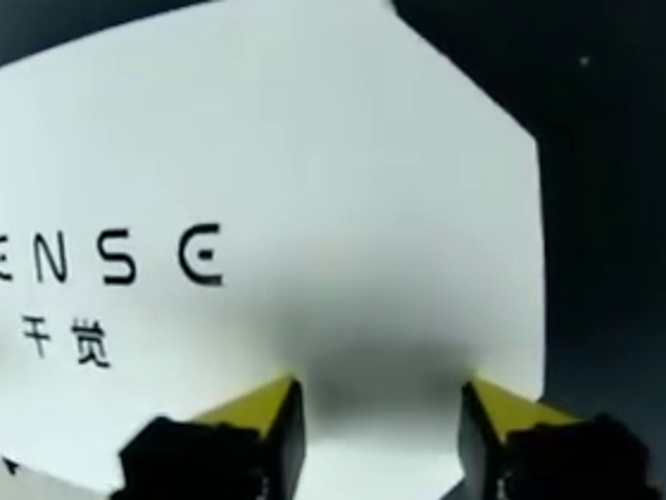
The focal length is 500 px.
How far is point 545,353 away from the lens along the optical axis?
153 mm

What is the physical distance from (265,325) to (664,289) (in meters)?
0.13

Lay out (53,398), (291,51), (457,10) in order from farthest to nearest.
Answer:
(53,398)
(457,10)
(291,51)

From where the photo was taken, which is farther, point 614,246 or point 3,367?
point 3,367

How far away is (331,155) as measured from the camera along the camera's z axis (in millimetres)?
113

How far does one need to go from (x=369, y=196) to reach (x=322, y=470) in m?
0.08

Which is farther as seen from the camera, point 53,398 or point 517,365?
point 53,398

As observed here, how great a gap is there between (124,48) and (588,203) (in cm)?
14.1

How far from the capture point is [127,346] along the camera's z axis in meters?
0.14

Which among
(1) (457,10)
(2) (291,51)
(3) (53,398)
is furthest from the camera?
(3) (53,398)

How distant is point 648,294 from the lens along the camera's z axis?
0.14m

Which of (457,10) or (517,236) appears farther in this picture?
(457,10)

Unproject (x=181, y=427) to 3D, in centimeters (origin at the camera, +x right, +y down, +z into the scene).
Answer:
(-2.9, 3.4, 8.8)

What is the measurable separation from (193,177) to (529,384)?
0.333 feet

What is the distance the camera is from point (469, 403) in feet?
0.34

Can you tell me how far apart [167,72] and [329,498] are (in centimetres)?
12.9

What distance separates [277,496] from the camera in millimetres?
88

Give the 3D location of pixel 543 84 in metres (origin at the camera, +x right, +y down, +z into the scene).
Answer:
(0.061, -0.047, 0.130)

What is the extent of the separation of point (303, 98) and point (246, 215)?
1.24 inches

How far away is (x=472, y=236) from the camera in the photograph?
0.367ft

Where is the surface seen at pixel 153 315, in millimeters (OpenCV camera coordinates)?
(-51, 19, 135)

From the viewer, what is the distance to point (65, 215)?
0.452 ft

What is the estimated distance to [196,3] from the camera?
0.15 meters
